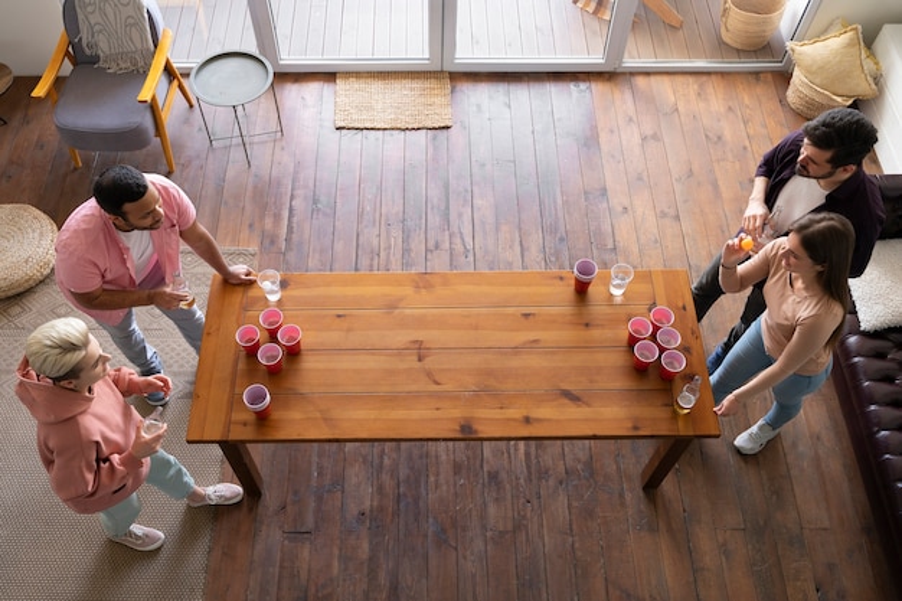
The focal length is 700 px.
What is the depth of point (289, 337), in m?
2.557
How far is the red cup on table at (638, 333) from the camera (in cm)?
258.2
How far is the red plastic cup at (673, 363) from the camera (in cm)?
250.2
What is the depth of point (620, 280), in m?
2.701
